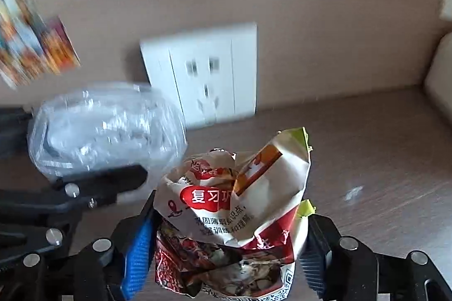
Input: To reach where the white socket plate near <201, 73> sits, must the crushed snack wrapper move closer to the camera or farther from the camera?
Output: Farther
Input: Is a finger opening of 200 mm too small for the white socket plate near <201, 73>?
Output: No
